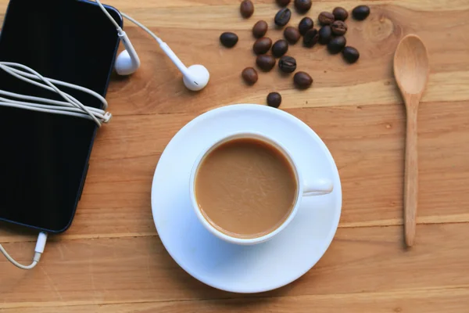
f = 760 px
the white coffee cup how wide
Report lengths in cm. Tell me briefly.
Maybe 6.8 cm.
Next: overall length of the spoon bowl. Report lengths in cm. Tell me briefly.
Best guess, 4.3 cm.
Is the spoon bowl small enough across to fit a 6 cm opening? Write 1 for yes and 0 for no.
1
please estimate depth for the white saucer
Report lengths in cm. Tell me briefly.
Its depth is about 50.2 cm.
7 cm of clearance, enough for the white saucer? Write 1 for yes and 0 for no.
0
